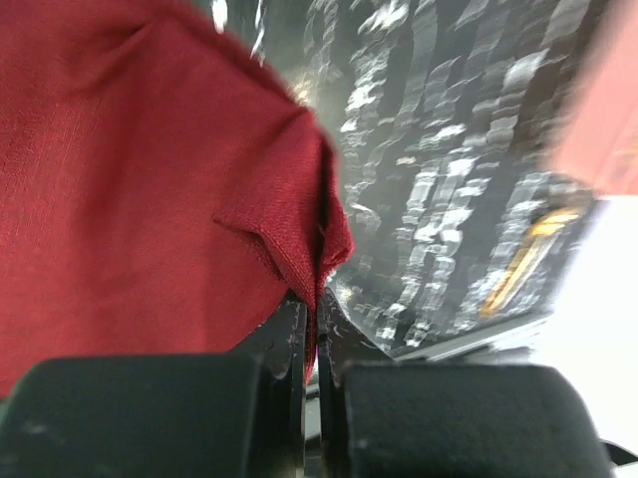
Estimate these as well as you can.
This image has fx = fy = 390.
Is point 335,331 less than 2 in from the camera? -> no
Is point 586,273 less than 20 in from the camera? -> no
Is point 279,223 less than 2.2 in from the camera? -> no
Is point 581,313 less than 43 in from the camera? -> yes
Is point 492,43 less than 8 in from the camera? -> no
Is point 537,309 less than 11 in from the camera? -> no
